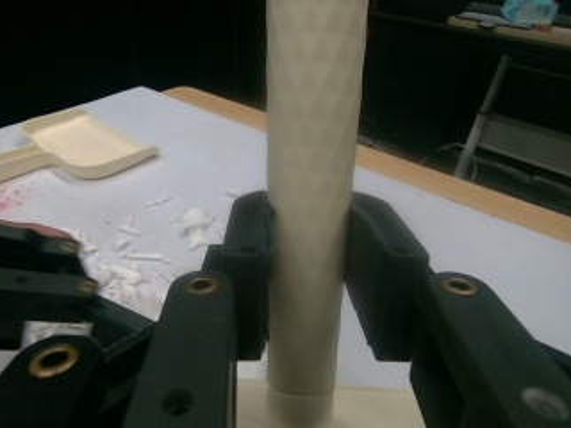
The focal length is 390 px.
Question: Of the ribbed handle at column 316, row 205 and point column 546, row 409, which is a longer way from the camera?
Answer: the ribbed handle at column 316, row 205

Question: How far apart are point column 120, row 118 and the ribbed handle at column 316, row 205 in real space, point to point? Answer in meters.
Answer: 0.559m

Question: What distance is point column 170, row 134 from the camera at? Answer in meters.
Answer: 0.538m

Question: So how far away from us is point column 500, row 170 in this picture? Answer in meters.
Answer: 1.601m

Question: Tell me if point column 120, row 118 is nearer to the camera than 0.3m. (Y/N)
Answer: N

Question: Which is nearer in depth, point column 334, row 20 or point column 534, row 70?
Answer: point column 334, row 20

